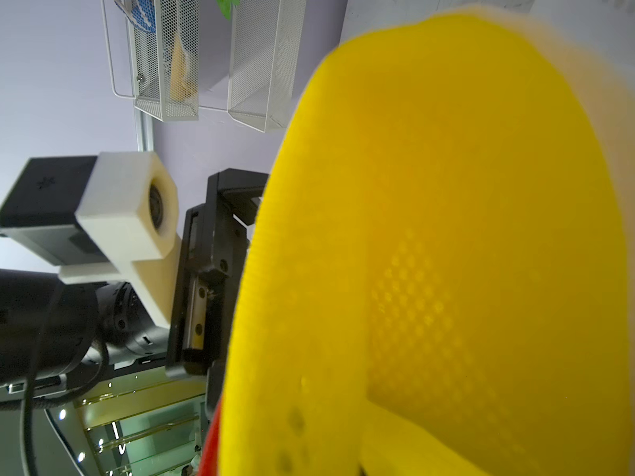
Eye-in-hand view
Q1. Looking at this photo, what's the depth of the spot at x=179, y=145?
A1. Approx. 57.5 cm.

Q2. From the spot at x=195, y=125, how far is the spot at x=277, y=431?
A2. Approx. 63.6 cm.

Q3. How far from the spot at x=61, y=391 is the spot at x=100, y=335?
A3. Approx. 4.9 cm.

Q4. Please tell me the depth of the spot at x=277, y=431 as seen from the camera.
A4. Approx. 5.2 cm.

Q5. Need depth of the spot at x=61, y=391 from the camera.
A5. Approx. 17.5 cm.

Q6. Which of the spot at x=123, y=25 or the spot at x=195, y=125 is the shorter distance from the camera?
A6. The spot at x=123, y=25.

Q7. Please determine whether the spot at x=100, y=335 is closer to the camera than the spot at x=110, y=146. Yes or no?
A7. Yes.

